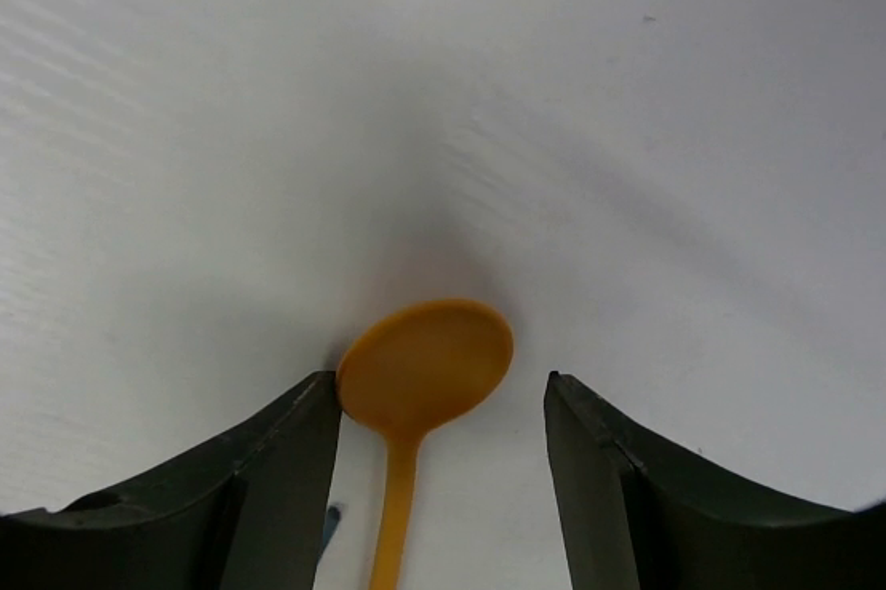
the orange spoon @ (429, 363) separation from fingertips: 0.6 centimetres.
